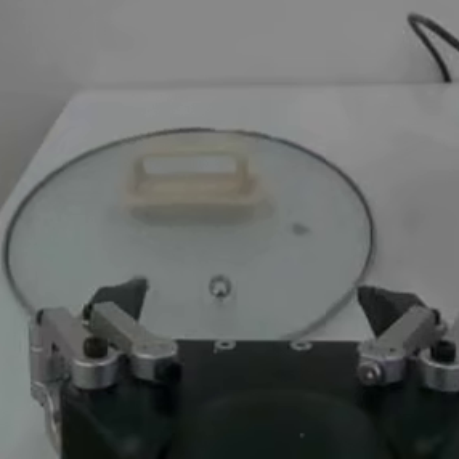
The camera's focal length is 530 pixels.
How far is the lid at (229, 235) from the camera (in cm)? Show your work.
Physical size ≈ 28.0 cm
Edges: (12, 223), (372, 243)
Apparent size = √((372 - 12)² + (243 - 223)²) = 361 px
Distance = focal length · physical size / apparent size = 530 · 28.0 / 361 = 41.1 cm
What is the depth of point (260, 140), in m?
0.517
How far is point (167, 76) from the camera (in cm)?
63.6
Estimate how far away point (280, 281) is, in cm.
36.1
